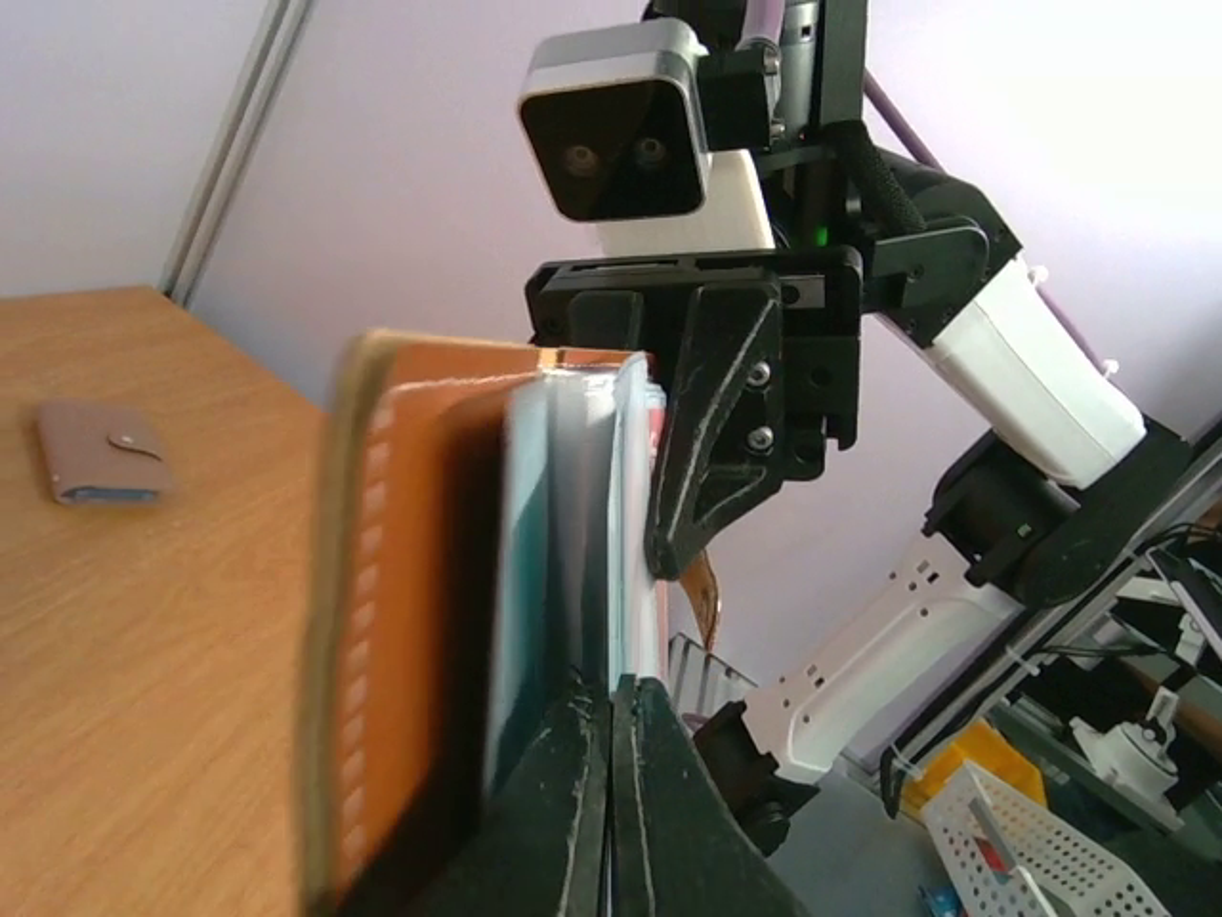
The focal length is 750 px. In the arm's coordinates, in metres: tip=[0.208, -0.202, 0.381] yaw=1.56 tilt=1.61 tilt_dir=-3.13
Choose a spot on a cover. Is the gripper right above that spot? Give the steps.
Cover: at (382, 612)
Going straight down, the gripper lands: below the picture
Offset right in the picture ≈ -0.032 m
Offset up in the picture ≈ -0.013 m, ignoring height (the point only appears above the landing spot because of the viewpoint)
Picture right, in the arm's axes = (cos(yaw), sin(yaw)) = (cos(1.56), sin(1.56)) = (0.011, 1.000)
Picture up, in the arm's axes = (-sin(yaw), cos(yaw)) = (-1.000, 0.011)
Move = offset right * picture right + offset up * picture up = -0.032 * (0.011, 1.000) + (-0.013) * (-1.000, 0.011) = (0.013, -0.032) m
New position = tip + move = (0.208, -0.202) + (0.013, -0.032) = (0.221, -0.234) m
Distance to move = sqrt(0.013^2 + (-0.032)^2) = 0.035 m
Lined up (within 0.02 m)? 0.035 >= 0.02, so no
